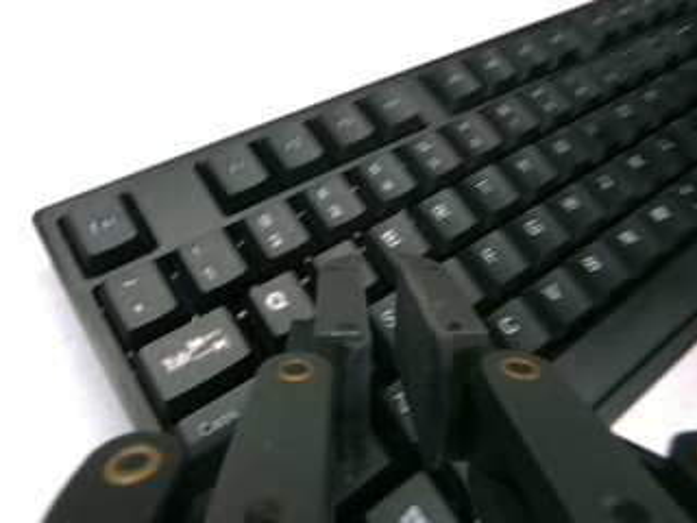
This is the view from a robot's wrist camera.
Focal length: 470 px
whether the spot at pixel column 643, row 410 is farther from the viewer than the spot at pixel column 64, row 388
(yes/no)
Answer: yes
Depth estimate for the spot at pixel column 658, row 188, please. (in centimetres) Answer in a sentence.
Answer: The camera sees the spot at pixel column 658, row 188 at a depth of 17.0 cm.
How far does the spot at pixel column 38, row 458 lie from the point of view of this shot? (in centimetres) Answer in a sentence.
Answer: From the viewpoint of this photo, the spot at pixel column 38, row 458 is 11.1 cm away.
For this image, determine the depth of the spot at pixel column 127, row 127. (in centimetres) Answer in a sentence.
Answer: The range from the camera to the spot at pixel column 127, row 127 is 15.8 cm.
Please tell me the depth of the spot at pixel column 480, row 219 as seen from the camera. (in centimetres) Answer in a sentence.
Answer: In camera coordinates, the spot at pixel column 480, row 219 has a depth of 14.6 cm.
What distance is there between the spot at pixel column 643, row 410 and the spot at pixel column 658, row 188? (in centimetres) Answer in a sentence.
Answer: Taking depth into account, the spot at pixel column 643, row 410 and the spot at pixel column 658, row 188 are 7.8 cm apart.
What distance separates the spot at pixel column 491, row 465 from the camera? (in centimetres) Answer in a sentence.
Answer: From the viewpoint of this photo, the spot at pixel column 491, row 465 is 6.8 cm away.
